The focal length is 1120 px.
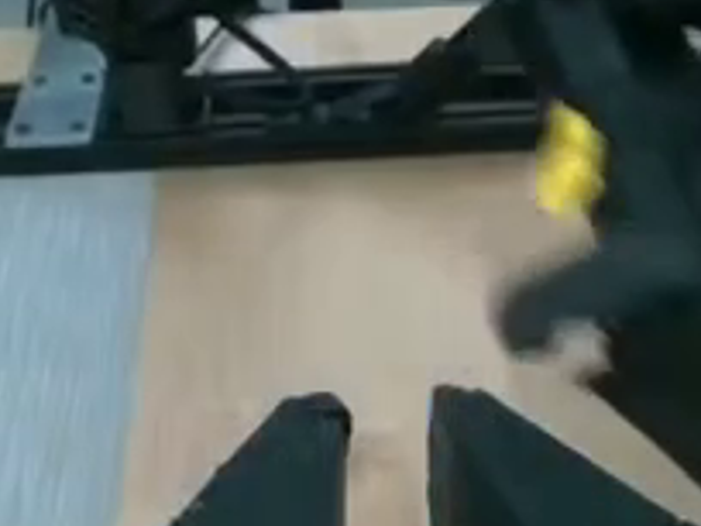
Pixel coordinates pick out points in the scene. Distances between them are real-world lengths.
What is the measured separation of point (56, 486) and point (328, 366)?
0.129 metres

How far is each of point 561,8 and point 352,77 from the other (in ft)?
0.905

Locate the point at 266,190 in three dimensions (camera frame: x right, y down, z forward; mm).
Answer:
(-47, -39, 602)

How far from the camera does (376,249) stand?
0.562 m

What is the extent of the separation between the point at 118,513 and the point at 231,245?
16.9 cm

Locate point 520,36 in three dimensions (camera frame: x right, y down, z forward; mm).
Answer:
(59, -80, 394)

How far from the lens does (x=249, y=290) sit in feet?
1.773

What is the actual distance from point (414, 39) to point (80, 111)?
0.216 m

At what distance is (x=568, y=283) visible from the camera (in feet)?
1.035

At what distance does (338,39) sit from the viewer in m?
0.708

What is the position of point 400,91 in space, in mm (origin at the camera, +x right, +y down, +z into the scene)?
(26, -95, 615)

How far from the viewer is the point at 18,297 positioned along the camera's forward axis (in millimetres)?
537

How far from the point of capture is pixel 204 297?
53.6 centimetres

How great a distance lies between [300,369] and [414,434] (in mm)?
61

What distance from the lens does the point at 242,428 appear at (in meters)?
0.474

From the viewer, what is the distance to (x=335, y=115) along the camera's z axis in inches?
24.39

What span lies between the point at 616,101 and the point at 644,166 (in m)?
0.025

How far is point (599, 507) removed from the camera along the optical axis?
0.080 meters
